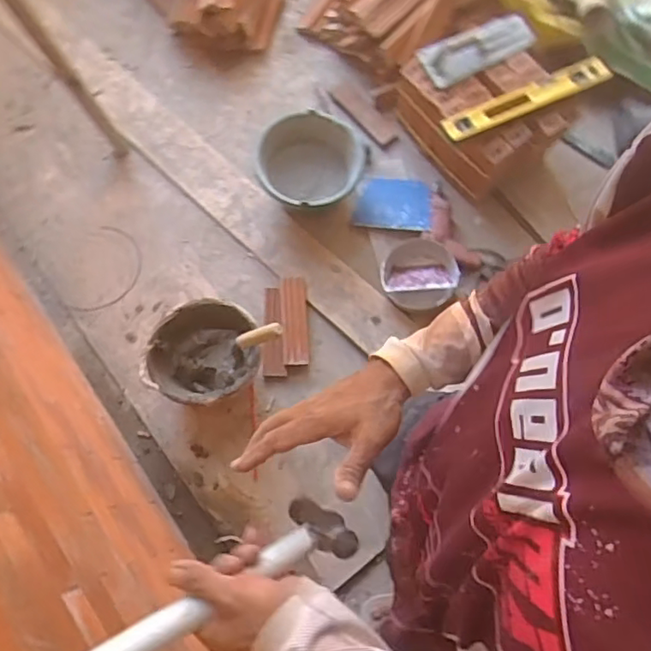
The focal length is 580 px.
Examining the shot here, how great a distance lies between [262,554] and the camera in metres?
0.493

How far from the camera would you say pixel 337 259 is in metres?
1.549

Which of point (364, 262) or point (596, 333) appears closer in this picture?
point (596, 333)

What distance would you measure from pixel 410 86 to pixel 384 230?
0.374 meters

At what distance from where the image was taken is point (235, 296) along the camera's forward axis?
154.5 cm

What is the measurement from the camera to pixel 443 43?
1.418 m

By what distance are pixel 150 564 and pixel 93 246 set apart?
88.3 cm

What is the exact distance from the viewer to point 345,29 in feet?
5.415

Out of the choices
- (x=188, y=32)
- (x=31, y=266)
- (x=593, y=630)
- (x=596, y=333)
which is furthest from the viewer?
(x=188, y=32)

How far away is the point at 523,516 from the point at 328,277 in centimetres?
126.1

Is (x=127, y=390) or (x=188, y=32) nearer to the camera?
(x=127, y=390)

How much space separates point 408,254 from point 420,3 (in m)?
0.693

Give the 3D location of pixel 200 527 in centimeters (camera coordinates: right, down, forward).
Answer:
(-29.4, 47.6, 136.6)

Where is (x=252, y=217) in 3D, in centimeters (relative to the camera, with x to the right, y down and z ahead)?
(-20.3, -30.0, 160.5)

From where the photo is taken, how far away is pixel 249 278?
1.555 meters

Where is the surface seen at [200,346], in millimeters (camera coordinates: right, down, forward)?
(-302, 50, 1393)

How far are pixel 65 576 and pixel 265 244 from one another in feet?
3.313

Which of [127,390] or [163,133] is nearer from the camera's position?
[127,390]

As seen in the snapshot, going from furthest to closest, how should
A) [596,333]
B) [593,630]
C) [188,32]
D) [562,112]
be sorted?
[188,32], [562,112], [596,333], [593,630]

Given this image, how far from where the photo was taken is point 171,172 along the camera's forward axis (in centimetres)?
162.9

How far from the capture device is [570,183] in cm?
158.2

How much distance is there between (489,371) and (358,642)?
0.228m

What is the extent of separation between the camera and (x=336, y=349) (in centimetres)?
149.4
